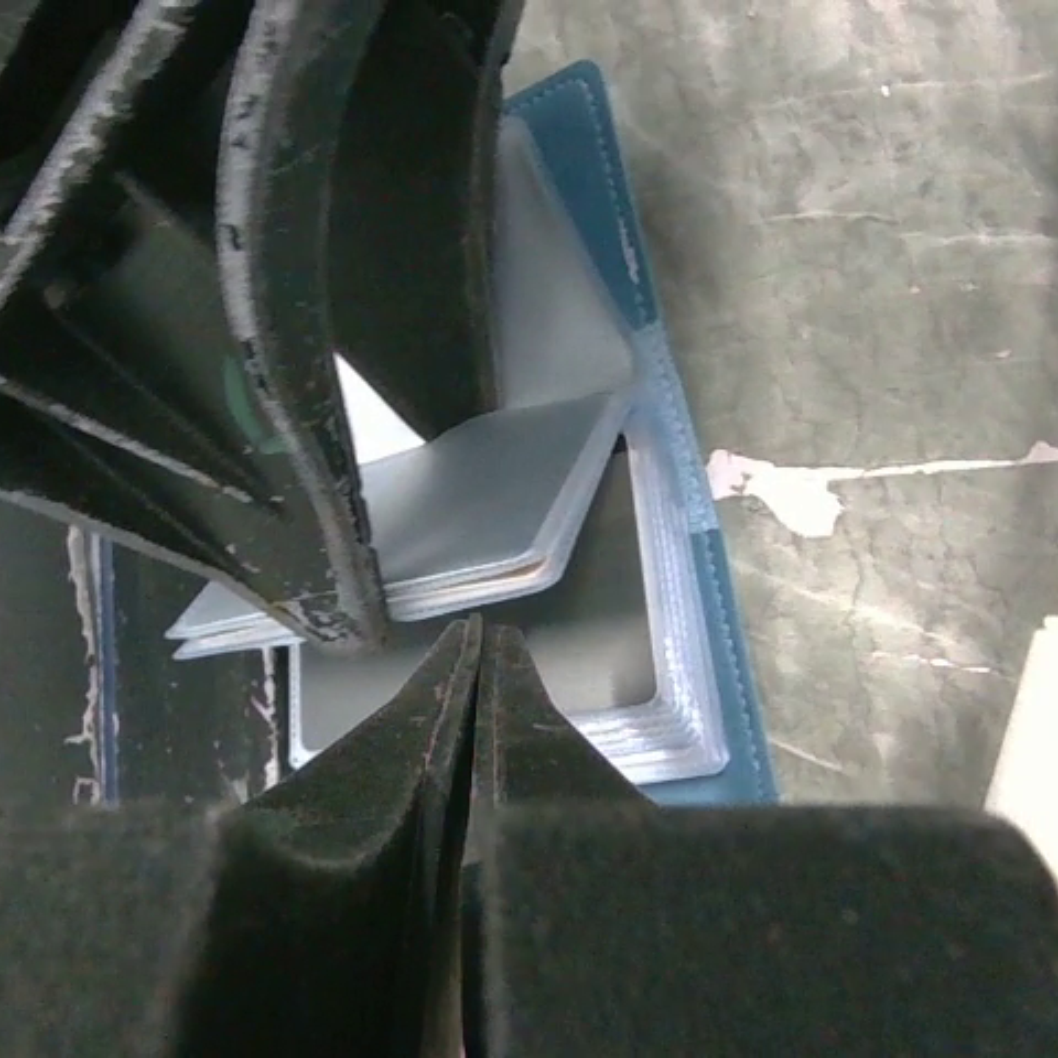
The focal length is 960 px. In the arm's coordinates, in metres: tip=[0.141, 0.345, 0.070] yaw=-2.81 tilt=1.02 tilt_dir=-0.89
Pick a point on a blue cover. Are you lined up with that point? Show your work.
Blue cover: pixel (563, 111)
Where the gripper would land if lowered straight down: (592, 631)
Error right in the picture ~ -0.008 m
Error up in the picture ~ 0.108 m
Picture right, in the arm's axes = (cos(yaw), sin(yaw)) = (cos(-2.81), sin(-2.81)) = (-0.946, -0.326)
Picture up, in the arm's axes = (-sin(yaw), cos(yaw)) = (0.326, -0.946)
Move = error right * picture right + error up * picture up = -0.008 * (-0.946, -0.326) + 0.108 * (0.326, -0.946) = (0.043, -0.100) m
Goal = tip + move = (0.141, 0.345) + (0.043, -0.100) = (0.184, 0.245) m
Distance to move = sqrt(0.043**2 + (-0.100)**2) = 0.109 m
Lined up (within 0.02 m)? 0.109 >= 0.02, so no
